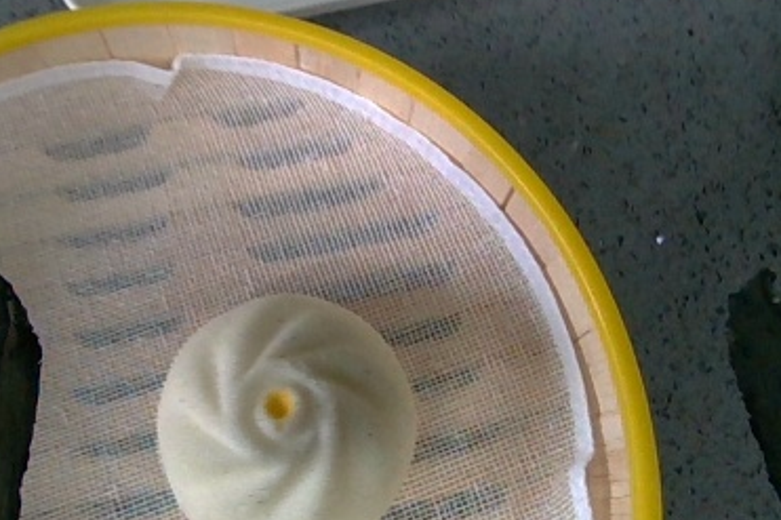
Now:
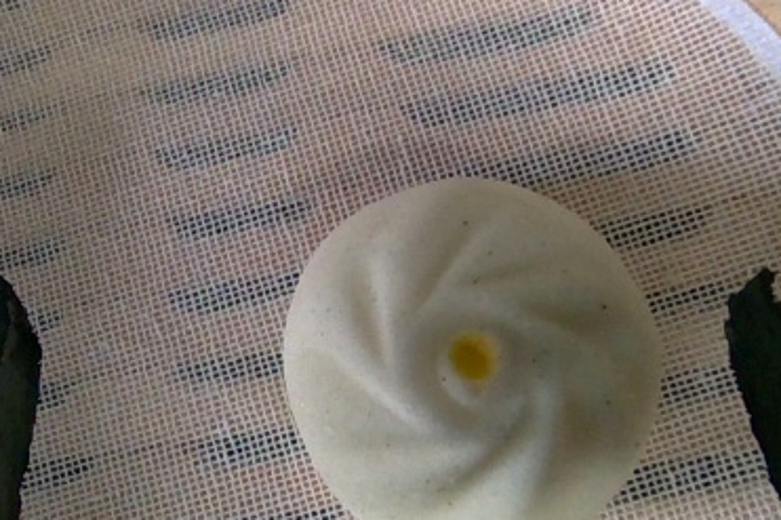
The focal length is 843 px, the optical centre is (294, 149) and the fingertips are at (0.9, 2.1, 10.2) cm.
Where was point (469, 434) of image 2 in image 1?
[276, 458]
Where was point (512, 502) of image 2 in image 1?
[308, 508]
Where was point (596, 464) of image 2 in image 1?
[366, 480]
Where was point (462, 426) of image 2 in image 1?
[271, 452]
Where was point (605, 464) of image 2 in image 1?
[373, 480]
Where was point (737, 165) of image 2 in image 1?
[474, 283]
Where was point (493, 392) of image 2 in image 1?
[292, 428]
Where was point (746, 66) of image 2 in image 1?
[474, 216]
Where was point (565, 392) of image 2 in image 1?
[341, 428]
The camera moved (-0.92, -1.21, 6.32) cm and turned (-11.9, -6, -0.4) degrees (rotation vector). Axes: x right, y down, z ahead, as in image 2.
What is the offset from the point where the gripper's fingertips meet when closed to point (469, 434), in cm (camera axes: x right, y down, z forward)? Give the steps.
In image 1: (276, 458)
Lens distortion: small
Without the rotation = (276, 458) rotated by (11.9, 6, 0.4) degrees = (362, 272)
Parallax in y = 272 - 434 = -162 px
Pixels from centre = 272 - 149 = 123 px
Depth = (focal length * move down - pixels from centre * move ahead) / parallax = (843 * (-1.21) - 123 * 6.32) / (-162) = (-1020.03 - 777.36) / (-162) = -1797.39 / (-162) = 11.1 cm
Right of the camera = (x - centre x) * depth / focal length = (469 - 294) * 11.1 / 843 = 2.3 cm
Down from the camera = (y - centre y) * depth / focal length = (434 - 149) * 11.1 / 843 = 3.8 cm
From the fingertips = (right, down, depth) - fingertips = (2.3, 3.8, 11.1) - (0.9, 2.1, 10.2) = (1.4, 1.7, 0.9) cm
Between the fingers? no
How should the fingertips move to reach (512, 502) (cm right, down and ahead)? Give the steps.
In image 1: (308, 508)
Lens distortion: small
Without the rotation = (308, 508) rotated by (11.9, 6, 0.4) degrees = (392, 317)
Parallax in y = 317 - 502 = -185 px
Pixels from centre = 317 - 149 = 168 px
Depth = (focal length * move down - pixels from centre * move ahead) / parallax = (843 * (-1.21) - 168 * 6.32) / (-185) = (-1020.03 - 1061.76) / (-185) = -2081.79 / (-185) = 11.3 cm
Right of the camera = (x - centre x) * depth / focal length = (512 - 294) * 11.3 / 843 = 2.9 cm
Down from the camera = (y - centre y) * depth / focal length = (502 - 149) * 11.3 / 843 = 4.7 cm
From the fingertips = (right, down, depth) - fingertips = (2.9, 4.7, 11.3) - (0.9, 2.1, 10.2) = (2.0, 2.6, 1.1) cm
Between the fingers? no
